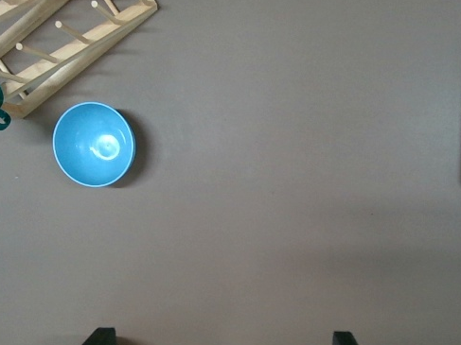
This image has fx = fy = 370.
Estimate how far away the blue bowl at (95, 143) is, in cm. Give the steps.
Physical span ≈ 13.3 cm
Edge pixels: (63, 114), (123, 174)
Span in the image = √((123 - 63)² + (174 - 114)²) = 85 px
Depth = focal length · physical span / span in the image = 370 · 13.3 / 85 = 57.9 cm
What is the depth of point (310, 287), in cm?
64.8
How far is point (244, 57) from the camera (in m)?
0.604
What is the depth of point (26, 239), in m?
0.668
